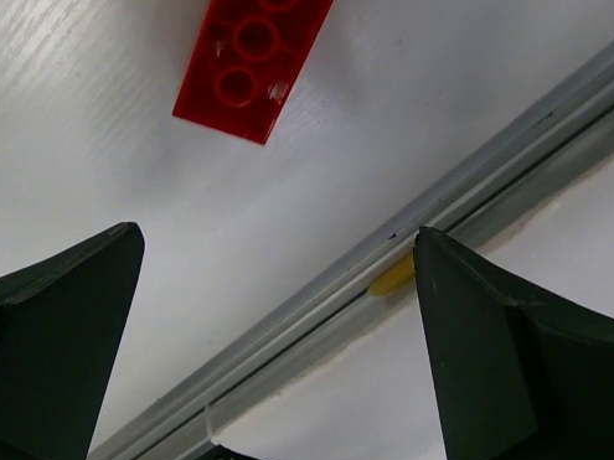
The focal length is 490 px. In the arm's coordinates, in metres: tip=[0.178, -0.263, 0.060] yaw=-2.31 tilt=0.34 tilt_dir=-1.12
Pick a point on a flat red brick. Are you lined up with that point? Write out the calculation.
Flat red brick: pixel (262, 30)
Where the gripper would land: (259, 158)
Error right in the picture ≈ 0.001 m
Error up in the picture ≈ 0.057 m
Picture right, in the arm's axes = (cos(yaw), sin(yaw)) = (cos(-2.31), sin(-2.31)) = (-0.674, -0.739)
Picture up, in the arm's axes = (-sin(yaw), cos(yaw)) = (0.739, -0.674)
Move = error right × picture right + error up × picture up = 0.001 × (-0.674, -0.739) + 0.057 × (0.739, -0.674) = (0.041, -0.039) m
New position = tip + move = (0.178, -0.263) + (0.041, -0.039) = (0.219, -0.302) m
Distance to move = √(0.041² + (-0.039)²) = 0.057 m
Lined up (within 0.02 m)? 0.057 ≥ 0.02, so no
